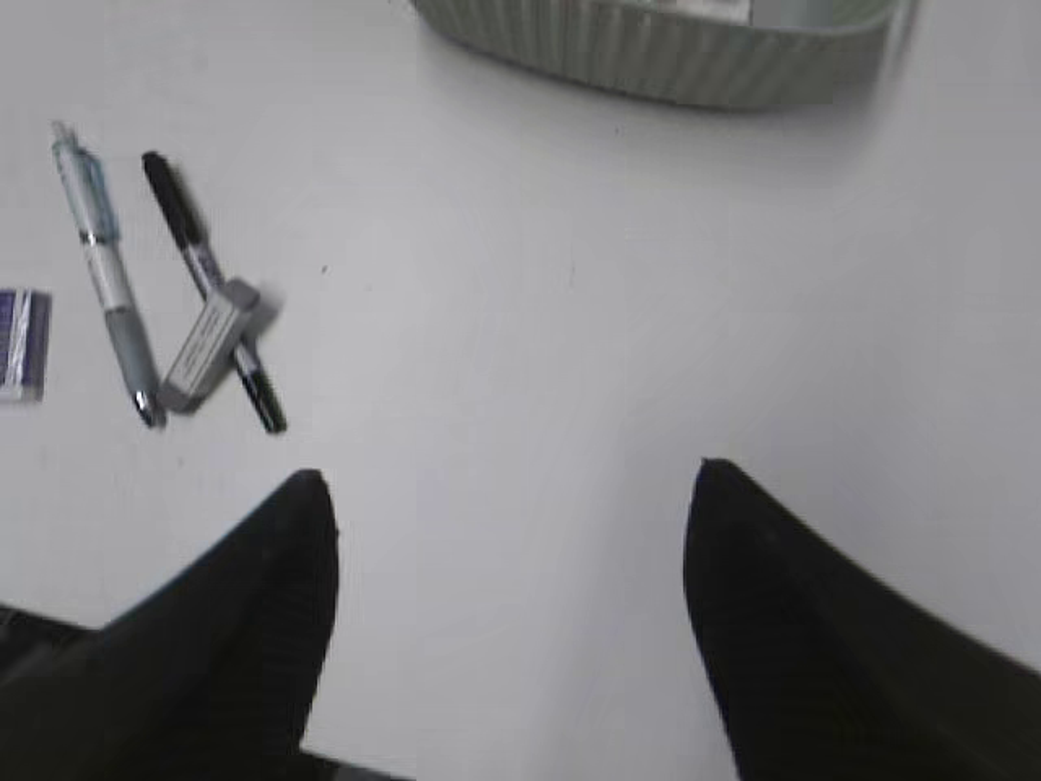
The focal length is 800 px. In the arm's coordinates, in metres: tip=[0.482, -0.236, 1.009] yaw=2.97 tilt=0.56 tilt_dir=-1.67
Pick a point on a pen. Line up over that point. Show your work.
Pen: at (82, 171)
Spot straight below the gripper: (532, 489)
Error right in the picture ~ -0.190 m
Error up in the picture ~ 0.138 m
Picture right, in the arm's axes = (cos(yaw), sin(yaw)) = (cos(2.97), sin(2.97)) = (-0.985, 0.171)
Picture up, in the arm's axes = (-sin(yaw), cos(yaw)) = (-0.171, -0.985)
Move = error right * picture right + error up * picture up = -0.190 * (-0.985, 0.171) + 0.138 * (-0.171, -0.985) = (0.164, -0.168) m
Target = tip + move = (0.482, -0.236) + (0.164, -0.168) = (0.646, -0.404) m
Distance to move = sqrt(0.164**2 + (-0.168)**2) = 0.235 m
Lined up to begin with (within 0.02 m)? 0.235 >= 0.02, so no
